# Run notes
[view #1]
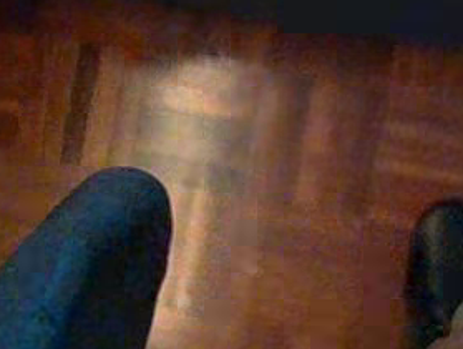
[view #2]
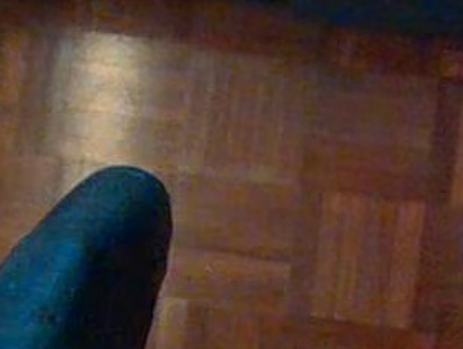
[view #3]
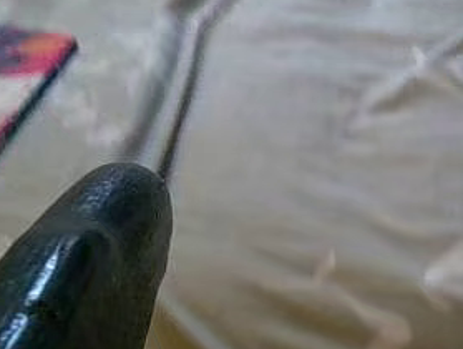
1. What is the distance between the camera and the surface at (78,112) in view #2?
746 mm.
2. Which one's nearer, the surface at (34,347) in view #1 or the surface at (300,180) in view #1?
The surface at (34,347) in view #1.
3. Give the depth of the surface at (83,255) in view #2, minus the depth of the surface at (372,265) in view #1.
-592 mm.
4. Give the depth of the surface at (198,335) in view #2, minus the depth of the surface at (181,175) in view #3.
222 mm.
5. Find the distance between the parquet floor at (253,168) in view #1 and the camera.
695 mm.
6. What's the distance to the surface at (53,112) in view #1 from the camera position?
735 mm.
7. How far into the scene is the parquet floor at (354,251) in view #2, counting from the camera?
675 mm.
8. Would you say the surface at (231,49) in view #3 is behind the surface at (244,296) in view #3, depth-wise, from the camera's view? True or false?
True.
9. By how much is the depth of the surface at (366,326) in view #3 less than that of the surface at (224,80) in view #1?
288 mm.
